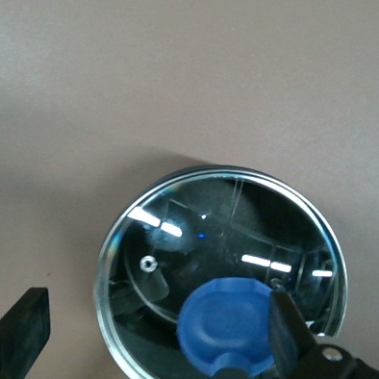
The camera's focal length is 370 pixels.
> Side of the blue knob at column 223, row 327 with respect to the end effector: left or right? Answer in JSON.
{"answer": "right"}
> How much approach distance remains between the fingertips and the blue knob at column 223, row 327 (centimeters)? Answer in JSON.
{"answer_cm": 4.0}
